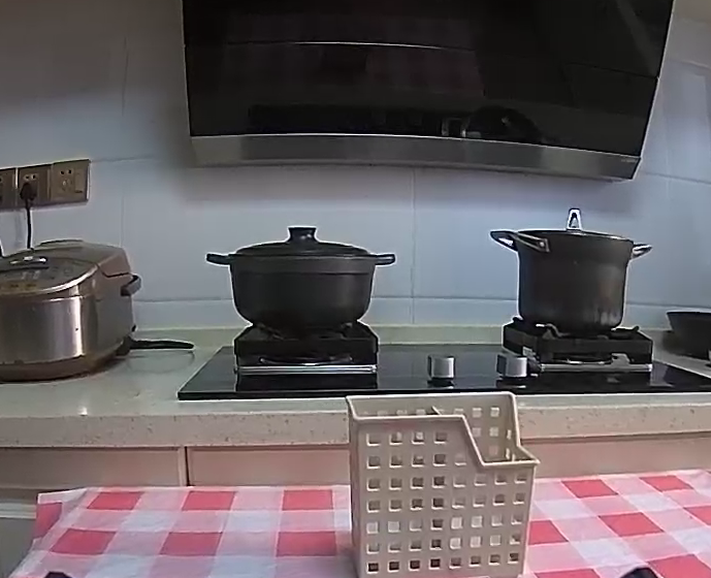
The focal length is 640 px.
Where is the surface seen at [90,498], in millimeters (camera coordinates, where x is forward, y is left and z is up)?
(680, 317, -238)

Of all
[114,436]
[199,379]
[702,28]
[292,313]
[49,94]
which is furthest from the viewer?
[702,28]

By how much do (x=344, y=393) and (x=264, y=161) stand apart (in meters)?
0.61

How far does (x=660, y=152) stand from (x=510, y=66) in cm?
49.0

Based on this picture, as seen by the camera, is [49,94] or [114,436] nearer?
[114,436]

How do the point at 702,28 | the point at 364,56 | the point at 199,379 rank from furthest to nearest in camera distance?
the point at 702,28 → the point at 364,56 → the point at 199,379

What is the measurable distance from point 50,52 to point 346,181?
73.4 centimetres

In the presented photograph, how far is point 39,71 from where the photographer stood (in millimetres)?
1249

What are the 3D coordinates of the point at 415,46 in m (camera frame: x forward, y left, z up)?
(1.110, -0.108, 0.447)

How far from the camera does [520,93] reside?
3.829 feet

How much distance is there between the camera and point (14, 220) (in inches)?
49.53

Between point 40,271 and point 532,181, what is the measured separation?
0.99m

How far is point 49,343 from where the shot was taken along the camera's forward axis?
906mm

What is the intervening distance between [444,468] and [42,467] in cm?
52.3

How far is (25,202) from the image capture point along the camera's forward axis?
49.52 inches

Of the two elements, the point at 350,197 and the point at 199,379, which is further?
the point at 350,197

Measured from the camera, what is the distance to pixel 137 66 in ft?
4.16

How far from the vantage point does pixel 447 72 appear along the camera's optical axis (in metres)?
1.14

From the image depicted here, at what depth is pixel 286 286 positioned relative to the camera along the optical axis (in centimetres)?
94.2

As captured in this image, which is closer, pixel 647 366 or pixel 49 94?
pixel 647 366

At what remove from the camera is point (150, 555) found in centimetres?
53.4

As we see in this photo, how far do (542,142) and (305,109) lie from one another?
467 millimetres

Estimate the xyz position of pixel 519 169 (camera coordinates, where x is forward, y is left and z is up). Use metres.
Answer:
(1.316, -0.345, 0.261)
